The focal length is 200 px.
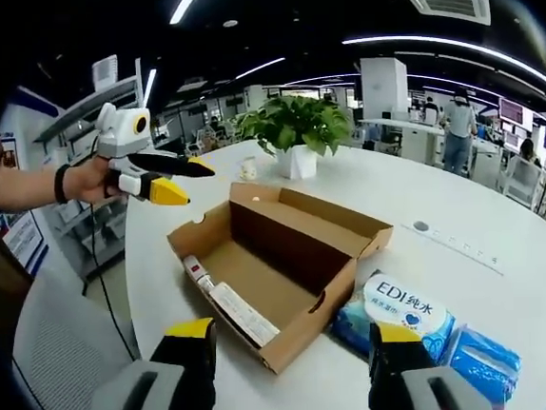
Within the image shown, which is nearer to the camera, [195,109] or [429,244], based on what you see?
[429,244]

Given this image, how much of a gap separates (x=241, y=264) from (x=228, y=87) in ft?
22.105

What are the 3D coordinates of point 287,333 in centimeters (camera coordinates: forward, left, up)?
(15.5, -1.1, -11.6)

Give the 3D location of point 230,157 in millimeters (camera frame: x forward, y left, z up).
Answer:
(1250, 274, 308)

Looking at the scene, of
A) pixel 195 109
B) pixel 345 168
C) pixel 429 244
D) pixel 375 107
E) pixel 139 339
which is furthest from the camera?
pixel 195 109

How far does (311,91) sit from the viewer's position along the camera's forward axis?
567.9 centimetres

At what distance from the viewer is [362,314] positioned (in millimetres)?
174

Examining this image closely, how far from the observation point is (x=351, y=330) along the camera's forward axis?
181mm

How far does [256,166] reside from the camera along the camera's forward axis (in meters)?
0.935

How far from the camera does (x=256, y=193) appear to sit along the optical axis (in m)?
0.468

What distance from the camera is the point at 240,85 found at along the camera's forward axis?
574.8 centimetres

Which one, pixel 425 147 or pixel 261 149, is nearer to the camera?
pixel 261 149

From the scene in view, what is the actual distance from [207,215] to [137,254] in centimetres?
27.9

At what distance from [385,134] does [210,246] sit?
4.517 metres

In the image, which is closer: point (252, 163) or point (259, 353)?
point (259, 353)

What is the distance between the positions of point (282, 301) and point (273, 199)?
28.1 centimetres

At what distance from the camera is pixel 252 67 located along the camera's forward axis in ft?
15.671

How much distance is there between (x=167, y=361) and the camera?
56mm

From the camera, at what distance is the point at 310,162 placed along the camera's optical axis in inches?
27.33

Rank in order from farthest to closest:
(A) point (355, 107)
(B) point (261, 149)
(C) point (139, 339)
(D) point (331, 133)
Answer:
(A) point (355, 107), (B) point (261, 149), (D) point (331, 133), (C) point (139, 339)

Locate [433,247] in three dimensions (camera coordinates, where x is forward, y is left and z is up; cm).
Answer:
(30.4, -32.3, -7.7)

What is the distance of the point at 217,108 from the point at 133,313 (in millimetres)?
6564

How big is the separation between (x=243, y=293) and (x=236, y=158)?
1001 mm
